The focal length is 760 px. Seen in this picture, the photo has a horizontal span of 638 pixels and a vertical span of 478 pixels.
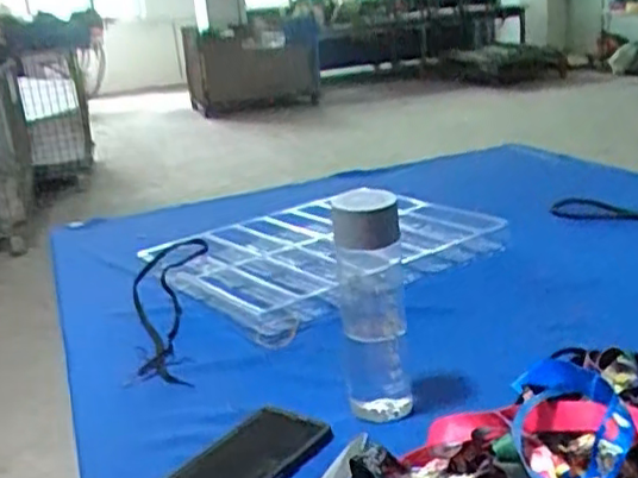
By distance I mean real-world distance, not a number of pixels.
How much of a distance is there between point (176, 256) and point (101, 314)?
0.157 m

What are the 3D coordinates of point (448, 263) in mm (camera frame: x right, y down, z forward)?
(174, 33, 1010)

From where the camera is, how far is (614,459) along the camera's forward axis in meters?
0.443

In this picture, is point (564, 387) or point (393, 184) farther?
point (393, 184)

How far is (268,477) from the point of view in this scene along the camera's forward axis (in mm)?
596

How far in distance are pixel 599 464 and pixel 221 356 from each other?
44.4 centimetres

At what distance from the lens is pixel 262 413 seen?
0.684 metres

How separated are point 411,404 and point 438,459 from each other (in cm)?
11.9

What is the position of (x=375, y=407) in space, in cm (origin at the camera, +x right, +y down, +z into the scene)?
(5.2, 15.4, 68.8)

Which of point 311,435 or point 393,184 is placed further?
point 393,184

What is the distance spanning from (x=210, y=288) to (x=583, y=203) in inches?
24.54

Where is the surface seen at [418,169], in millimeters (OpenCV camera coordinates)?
(209, -146, 1583)

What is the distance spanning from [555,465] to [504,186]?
3.116 feet

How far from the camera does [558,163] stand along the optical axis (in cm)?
139.2

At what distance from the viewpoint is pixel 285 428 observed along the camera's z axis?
664mm

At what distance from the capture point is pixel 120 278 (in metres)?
1.107

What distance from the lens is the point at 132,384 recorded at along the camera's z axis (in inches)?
31.38

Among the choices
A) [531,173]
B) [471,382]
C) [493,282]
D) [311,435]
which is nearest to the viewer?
[311,435]

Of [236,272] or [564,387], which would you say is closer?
[564,387]

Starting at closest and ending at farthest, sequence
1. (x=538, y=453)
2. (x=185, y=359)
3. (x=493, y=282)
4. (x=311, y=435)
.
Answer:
(x=538, y=453) < (x=311, y=435) < (x=185, y=359) < (x=493, y=282)

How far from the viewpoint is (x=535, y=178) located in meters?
1.343

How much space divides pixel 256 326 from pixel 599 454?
1.689ft

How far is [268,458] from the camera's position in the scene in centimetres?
61.9
